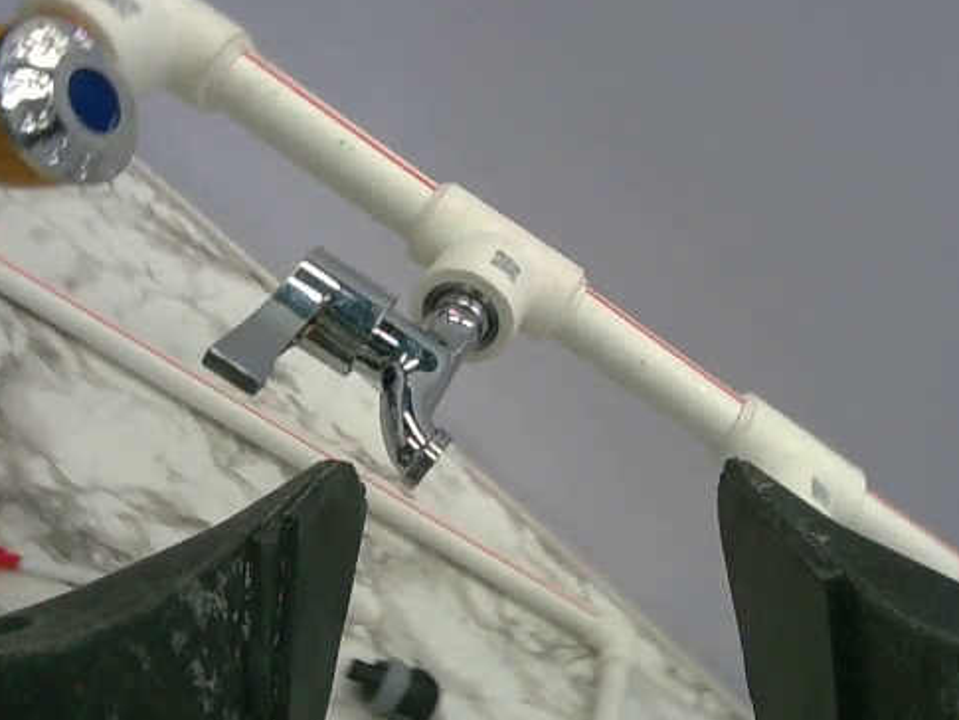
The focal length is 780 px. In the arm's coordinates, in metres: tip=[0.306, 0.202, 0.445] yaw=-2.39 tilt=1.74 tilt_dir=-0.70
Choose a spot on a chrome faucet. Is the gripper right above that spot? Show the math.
Chrome faucet: at (327, 311)
Where the gripper would land: below the image
Offset right in the image ≈ -0.044 m
Offset up in the image ≈ 0.080 m
Image right, in the arm's axes = (cos(yaw), sin(yaw)) = (cos(-2.39), sin(-2.39)) = (-0.731, -0.683)
Image up, in the arm's axes = (-sin(yaw), cos(yaw)) = (0.683, -0.731)
Move = offset right · image right + offset up · image up = -0.044 · (-0.731, -0.683) + 0.080 · (0.683, -0.731) = (0.087, -0.028) m
New position = tip + move = (0.306, 0.202) + (0.087, -0.028) = (0.393, 0.174) m
Distance to move = √(0.087² + (-0.028)²) = 0.091 m
Lined up (within 0.02 m)? 0.091 ≥ 0.02, so no
